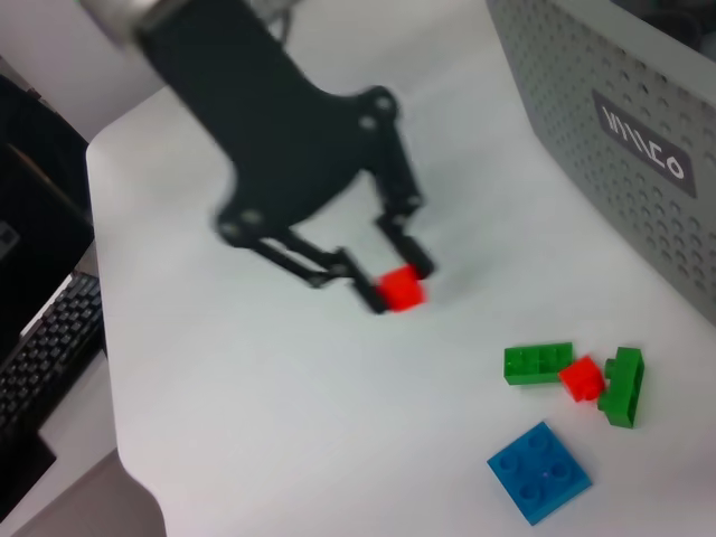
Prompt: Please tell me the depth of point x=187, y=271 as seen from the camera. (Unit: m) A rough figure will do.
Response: I'd say 0.49 metres.

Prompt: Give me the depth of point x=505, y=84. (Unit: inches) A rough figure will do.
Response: Its depth is about 18 inches.

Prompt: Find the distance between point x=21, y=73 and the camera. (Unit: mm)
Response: Point x=21, y=73 sits about 667 millimetres away.

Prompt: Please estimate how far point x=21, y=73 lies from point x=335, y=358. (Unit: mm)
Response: Estimated: 491 millimetres.

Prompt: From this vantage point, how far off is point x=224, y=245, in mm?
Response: Somewhere near 483 millimetres.

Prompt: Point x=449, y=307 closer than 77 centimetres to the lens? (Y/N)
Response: Y

